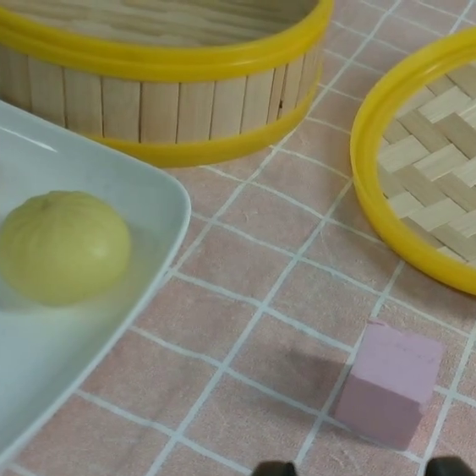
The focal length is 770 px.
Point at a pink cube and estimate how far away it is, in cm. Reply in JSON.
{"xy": [389, 387], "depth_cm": 30.4}
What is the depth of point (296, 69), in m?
0.423
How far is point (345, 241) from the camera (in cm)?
40.6
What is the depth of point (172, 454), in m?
0.303
